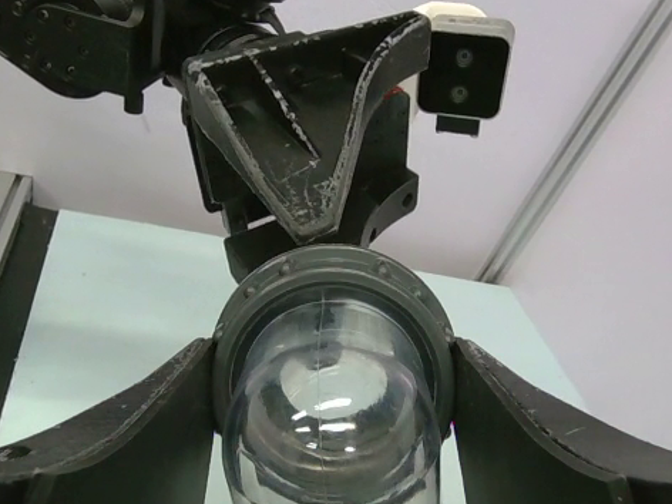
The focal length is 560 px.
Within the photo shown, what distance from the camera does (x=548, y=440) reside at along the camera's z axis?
0.082m

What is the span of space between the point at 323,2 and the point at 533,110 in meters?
0.344

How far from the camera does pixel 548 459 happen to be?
3.06 inches

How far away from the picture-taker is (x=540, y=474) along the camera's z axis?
0.267ft

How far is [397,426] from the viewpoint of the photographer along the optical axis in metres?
0.124

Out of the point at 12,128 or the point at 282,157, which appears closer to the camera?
the point at 282,157

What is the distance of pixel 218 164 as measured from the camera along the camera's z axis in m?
0.233

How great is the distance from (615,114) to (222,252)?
23.09 inches

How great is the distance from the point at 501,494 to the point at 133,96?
26.2cm

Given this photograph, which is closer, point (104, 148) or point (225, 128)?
point (225, 128)

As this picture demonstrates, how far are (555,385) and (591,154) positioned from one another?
34.3 centimetres

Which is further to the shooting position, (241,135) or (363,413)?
(241,135)

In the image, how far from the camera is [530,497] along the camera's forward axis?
85 millimetres

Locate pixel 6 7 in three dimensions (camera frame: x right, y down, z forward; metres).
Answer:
(-0.159, -0.117, 0.274)

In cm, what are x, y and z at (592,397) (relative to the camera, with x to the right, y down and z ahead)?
(34.3, 19.5, 72.7)

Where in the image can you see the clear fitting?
(333, 456)

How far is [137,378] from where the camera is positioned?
0.532 m

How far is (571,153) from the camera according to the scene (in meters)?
0.849
